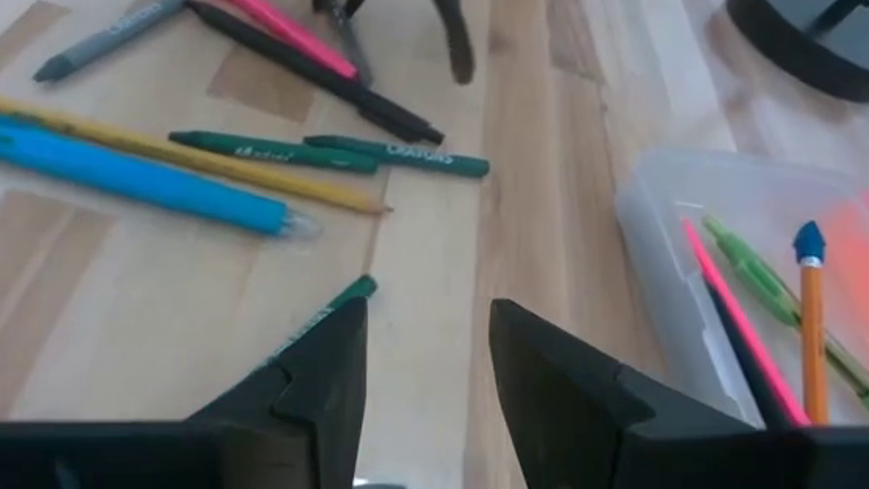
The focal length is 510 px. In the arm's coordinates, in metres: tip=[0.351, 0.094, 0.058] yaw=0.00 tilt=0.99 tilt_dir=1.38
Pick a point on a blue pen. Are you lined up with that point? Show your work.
Blue pen: at (16, 141)
Going straight down, the gripper lands at: (349, 412)
Gap right in the picture ≈ -0.127 m
Gap up in the picture ≈ 0.081 m
Picture right, in the arm's axes = (cos(yaw), sin(yaw)) = (cos(0.00), sin(0.00)) = (1.000, 0.000)
Picture up, in the arm's axes = (-sin(yaw), cos(yaw)) = (0.000, 1.000)
Move = gap right · picture right + gap up · picture up = -0.127 · (1.000, 0.000) + 0.081 · (0.000, 1.000) = (-0.127, 0.081) m
Goal = tip + move = (0.351, 0.094) + (-0.127, 0.081) = (0.224, 0.175) m
Distance to move = √((-0.127)² + 0.081²) = 0.151 m
Lined up (within 0.02 m)? 0.151 ≥ 0.02, so no
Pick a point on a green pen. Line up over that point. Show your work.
Green pen: at (406, 155)
Going straight down, the gripper lands at: (349, 412)
Gap right in the picture ≈ 0.020 m
Gap up in the picture ≈ 0.115 m
Picture right, in the arm's axes = (cos(yaw), sin(yaw)) = (cos(0.00), sin(0.00)) = (1.000, 0.000)
Picture up, in the arm's axes = (-sin(yaw), cos(yaw)) = (0.000, 1.000)
Move = gap right · picture right + gap up · picture up = 0.020 · (1.000, 0.000) + 0.115 · (0.000, 1.000) = (0.020, 0.115) m
Goal = tip + move = (0.351, 0.094) + (0.020, 0.115) = (0.371, 0.209) m
Distance to move = √(0.020² + 0.115²) = 0.117 m
Lined up already (within 0.02 m)? 0.117 ≥ 0.02, so no
